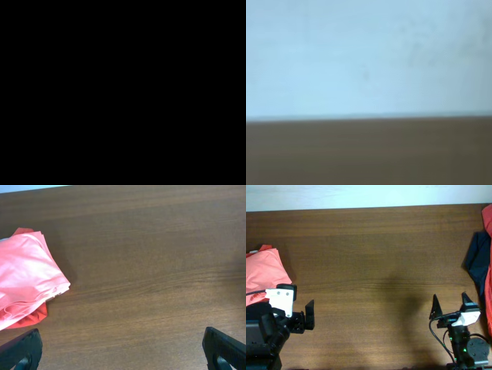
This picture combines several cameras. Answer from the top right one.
Q1. Depth of the spot at pixel [466, 155] from the viewer? Reply in plain English.
A1. Depth: 48.6 centimetres.

Q2. the depth at the spot at pixel [466, 130]? Reply in plain English.
A2. Looks like 56.4 centimetres.

Q3. Which is further off, the spot at pixel [466, 36] or the spot at pixel [305, 168]? Reply in plain English.
A3. The spot at pixel [466, 36], it's more distant.

Q4. What's the distance from my viewpoint to the spot at pixel [265, 150]? Reply in plain English.
A4. 54.8 centimetres from the camera.

Q5. What distance is the spot at pixel [381, 165] from the camera at? Reply in plain English.
A5. Roughly 47.7 centimetres from the viewpoint.

